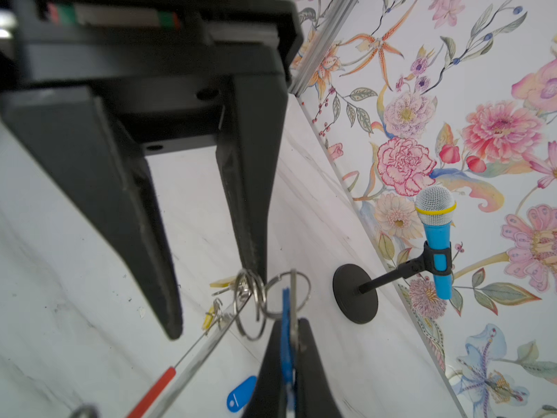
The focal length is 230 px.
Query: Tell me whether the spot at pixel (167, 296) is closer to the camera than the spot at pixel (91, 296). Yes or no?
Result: yes
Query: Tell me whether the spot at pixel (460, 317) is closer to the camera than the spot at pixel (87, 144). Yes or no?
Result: no
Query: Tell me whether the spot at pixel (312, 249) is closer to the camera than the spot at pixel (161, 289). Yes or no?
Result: no
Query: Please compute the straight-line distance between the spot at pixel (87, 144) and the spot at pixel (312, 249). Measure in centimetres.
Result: 47.6 centimeters
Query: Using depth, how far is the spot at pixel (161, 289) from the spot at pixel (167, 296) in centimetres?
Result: 0.3 centimeters
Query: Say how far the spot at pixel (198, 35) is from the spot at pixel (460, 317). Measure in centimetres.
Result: 69.0 centimeters
